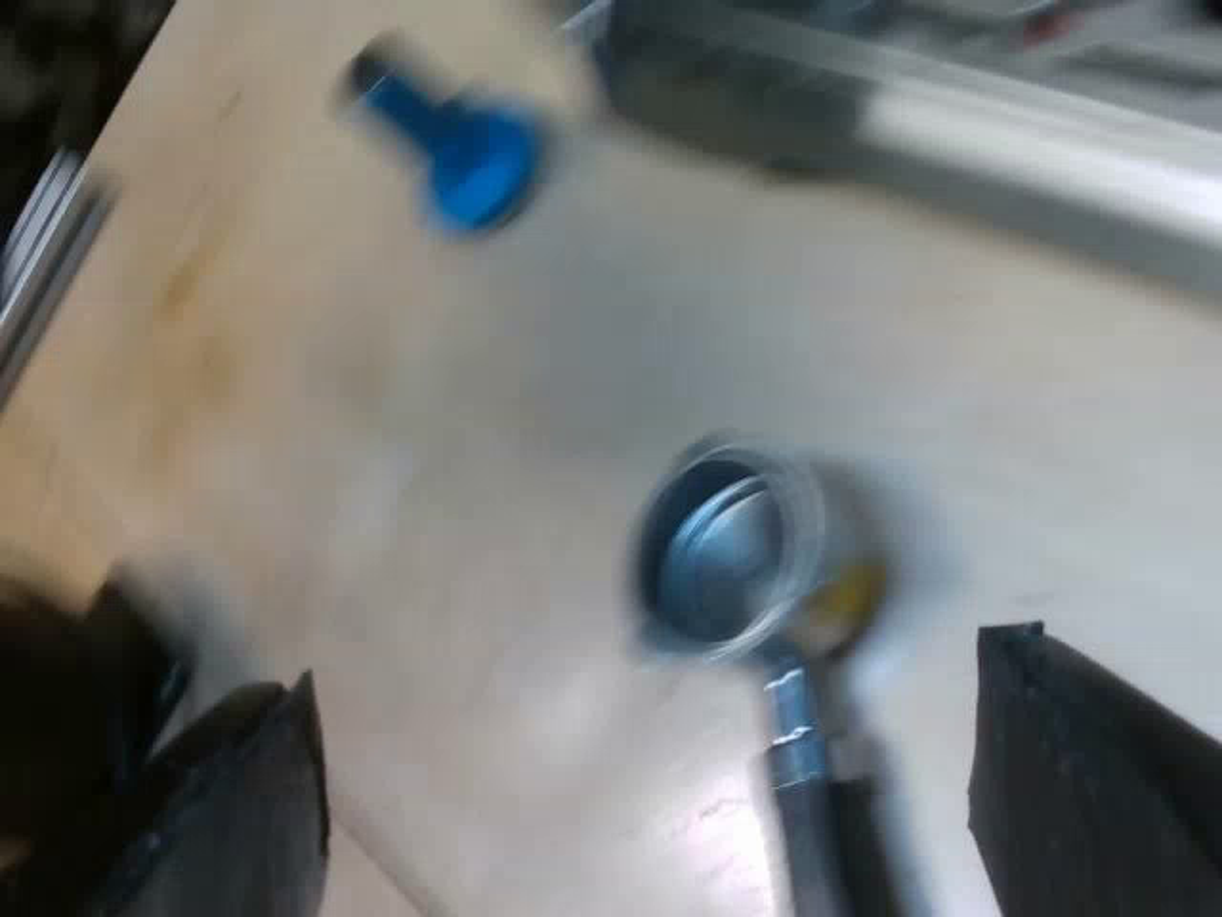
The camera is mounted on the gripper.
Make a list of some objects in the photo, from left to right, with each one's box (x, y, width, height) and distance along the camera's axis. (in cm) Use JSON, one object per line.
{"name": "black plastic object", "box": [0, 674, 328, 243], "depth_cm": 8.6}
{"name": "black plastic object", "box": [0, 579, 189, 260], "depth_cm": 44.5}
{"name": "silver metal object", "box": [0, 151, 109, 254], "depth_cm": 60.4}
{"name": "blue coffee tamper", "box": [348, 42, 194, 189], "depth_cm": 43.6}
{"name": "silver metal object", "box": [613, 0, 609, 292], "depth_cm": 26.7}
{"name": "silver metal object", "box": [634, 441, 216, 476], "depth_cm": 33.3}
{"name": "black plastic object", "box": [970, 623, 252, 294], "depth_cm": 8.7}

